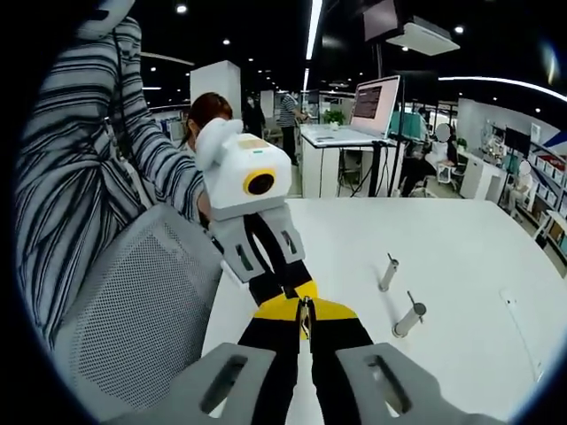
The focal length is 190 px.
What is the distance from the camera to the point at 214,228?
15.5cm

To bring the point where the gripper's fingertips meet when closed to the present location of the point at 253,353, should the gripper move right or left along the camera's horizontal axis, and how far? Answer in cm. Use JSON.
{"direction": "left", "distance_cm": 1.8}

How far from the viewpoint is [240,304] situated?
257mm

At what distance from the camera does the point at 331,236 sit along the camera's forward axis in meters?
0.398

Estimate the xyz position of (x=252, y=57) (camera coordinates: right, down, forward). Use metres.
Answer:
(-0.938, -3.481, 2.926)

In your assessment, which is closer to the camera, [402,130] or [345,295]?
[345,295]

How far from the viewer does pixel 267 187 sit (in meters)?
0.146

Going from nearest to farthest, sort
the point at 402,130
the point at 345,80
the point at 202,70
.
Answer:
the point at 402,130
the point at 202,70
the point at 345,80

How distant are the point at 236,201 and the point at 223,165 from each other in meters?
0.034

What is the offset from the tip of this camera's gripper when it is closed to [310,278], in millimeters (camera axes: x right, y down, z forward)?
(10, -7, 34)

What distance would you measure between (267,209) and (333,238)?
24.4cm

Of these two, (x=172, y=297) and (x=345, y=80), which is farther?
(x=345, y=80)

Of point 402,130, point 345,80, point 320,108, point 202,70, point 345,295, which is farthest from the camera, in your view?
point 345,80

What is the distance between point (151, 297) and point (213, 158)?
8.01 inches

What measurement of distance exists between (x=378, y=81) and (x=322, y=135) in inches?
12.74

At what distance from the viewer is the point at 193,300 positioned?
0.245 meters

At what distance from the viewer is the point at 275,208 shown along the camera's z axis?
0.186 meters

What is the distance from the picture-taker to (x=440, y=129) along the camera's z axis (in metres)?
1.774

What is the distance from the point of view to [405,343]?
7.16 inches

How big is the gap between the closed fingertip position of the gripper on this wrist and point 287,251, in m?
0.054

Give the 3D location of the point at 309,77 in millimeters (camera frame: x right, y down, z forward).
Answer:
(405, -3795, 4073)

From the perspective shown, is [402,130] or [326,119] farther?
[326,119]

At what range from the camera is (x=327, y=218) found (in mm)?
462

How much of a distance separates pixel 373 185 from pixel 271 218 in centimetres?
75.9

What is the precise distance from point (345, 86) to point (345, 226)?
5.510m

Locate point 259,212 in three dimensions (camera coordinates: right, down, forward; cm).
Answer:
(-3.4, -0.4, 17.8)

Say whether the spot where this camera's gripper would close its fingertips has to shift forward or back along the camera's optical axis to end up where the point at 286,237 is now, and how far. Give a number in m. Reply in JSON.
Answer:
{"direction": "forward", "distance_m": 0.051}
